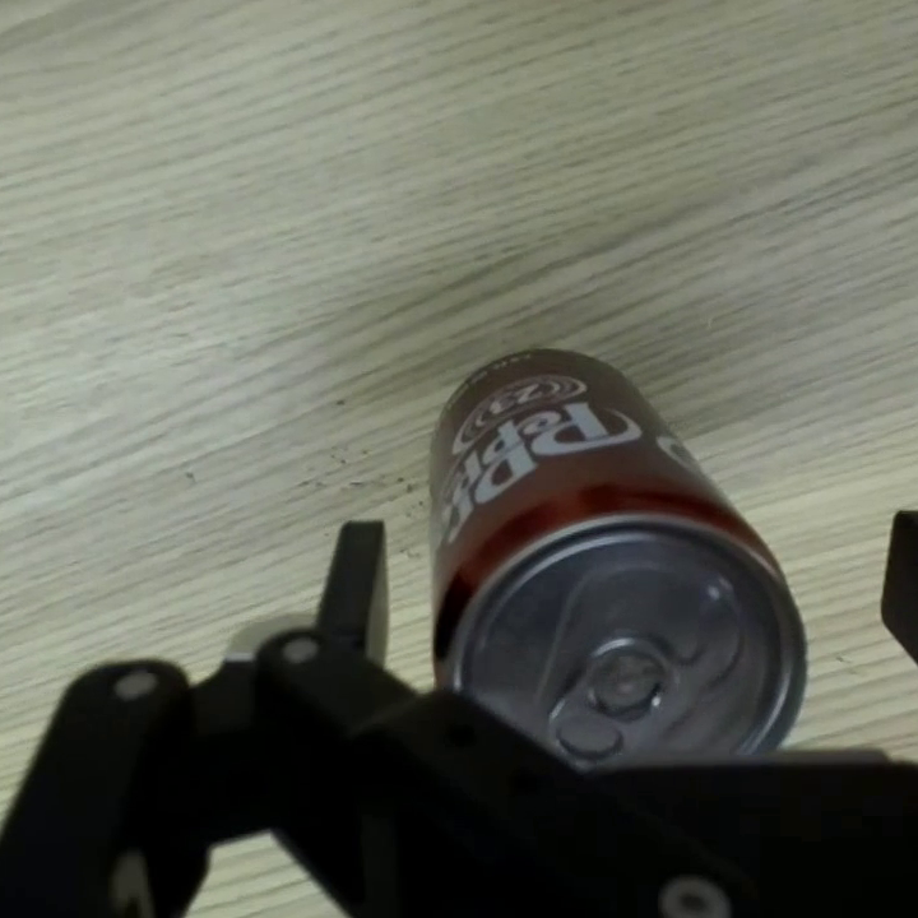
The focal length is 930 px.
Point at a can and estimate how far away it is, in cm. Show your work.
Location: (621, 635)
Endpoints: (434, 561), (771, 553)
Span in pixels = √((771 - 434)² + (561 - 553)²) = 337 px
Physical span ≈ 5.1 cm
Depth = focal length · physical span / span in pixels = 930 · 5.1 / 337 = 14.1 cm
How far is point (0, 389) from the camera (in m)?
0.232
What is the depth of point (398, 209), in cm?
22.0
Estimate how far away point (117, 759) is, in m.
0.096
